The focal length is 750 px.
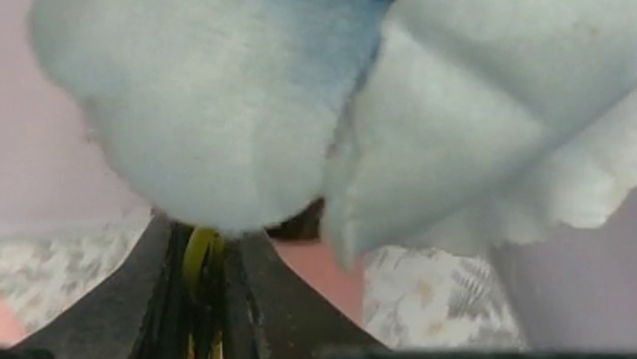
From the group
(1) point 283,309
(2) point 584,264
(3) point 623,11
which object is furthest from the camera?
(2) point 584,264

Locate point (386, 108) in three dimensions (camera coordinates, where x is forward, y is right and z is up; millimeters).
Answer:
(73, 6, 7)

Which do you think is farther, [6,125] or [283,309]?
[6,125]

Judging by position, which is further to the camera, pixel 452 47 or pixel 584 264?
pixel 584 264

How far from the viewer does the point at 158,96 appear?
0.232ft

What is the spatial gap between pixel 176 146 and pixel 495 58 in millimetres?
31

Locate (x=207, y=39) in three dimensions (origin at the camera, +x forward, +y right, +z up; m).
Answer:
(0.070, -0.011, 0.013)

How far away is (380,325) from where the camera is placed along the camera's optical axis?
2.324 feet

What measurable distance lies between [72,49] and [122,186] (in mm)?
684

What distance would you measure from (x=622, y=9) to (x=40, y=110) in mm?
640

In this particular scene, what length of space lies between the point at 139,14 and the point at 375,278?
0.69 metres

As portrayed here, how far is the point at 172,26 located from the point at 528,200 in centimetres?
4.3

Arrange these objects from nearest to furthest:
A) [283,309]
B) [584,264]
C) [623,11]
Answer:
[623,11]
[283,309]
[584,264]

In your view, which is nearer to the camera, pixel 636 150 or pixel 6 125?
pixel 636 150

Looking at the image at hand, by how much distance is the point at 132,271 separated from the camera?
0.341 ft

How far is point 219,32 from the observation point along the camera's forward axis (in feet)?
0.23

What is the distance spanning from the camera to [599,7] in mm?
70

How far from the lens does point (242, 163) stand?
72 mm

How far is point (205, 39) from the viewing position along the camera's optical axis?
0.07m

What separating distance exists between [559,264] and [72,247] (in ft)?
1.50

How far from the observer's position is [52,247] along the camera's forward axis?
0.74 metres

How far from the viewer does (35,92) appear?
0.63m

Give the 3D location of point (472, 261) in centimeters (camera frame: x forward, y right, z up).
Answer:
(76.9, 14.6, -7.8)
